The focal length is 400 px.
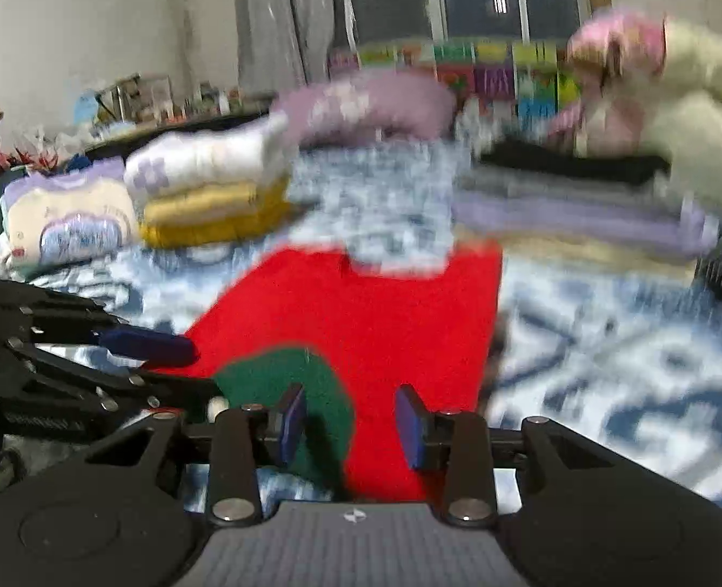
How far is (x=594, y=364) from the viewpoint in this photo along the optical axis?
0.23 meters

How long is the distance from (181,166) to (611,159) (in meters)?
0.49

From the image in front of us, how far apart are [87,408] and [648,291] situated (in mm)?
418

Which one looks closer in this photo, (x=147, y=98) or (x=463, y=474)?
(x=463, y=474)

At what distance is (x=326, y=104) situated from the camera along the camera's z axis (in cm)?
121.2

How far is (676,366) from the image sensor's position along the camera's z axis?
0.695 feet

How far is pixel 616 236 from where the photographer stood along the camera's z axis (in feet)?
1.08

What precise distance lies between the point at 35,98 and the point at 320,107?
1357 millimetres

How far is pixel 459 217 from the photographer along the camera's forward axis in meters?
0.40

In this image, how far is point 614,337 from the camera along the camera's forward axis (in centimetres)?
25.5

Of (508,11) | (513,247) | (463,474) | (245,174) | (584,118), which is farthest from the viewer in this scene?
(508,11)

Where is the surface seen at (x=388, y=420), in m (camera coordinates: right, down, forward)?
(0.011, 0.049, 0.152)

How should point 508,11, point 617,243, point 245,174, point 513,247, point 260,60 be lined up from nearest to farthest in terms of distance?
point 617,243 < point 513,247 < point 245,174 < point 508,11 < point 260,60

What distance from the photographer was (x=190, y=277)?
15.94 inches

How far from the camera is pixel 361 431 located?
149mm

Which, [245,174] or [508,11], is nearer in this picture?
[245,174]

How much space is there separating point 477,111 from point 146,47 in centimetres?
180.2

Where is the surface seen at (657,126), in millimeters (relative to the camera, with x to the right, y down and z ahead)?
(565, -318, 562)

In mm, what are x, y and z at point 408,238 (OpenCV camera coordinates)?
(54, -63, 459)

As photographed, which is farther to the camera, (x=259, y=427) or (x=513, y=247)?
(x=513, y=247)

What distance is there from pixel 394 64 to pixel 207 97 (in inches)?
42.45

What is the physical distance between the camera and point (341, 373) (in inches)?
7.03

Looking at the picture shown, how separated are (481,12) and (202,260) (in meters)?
1.61
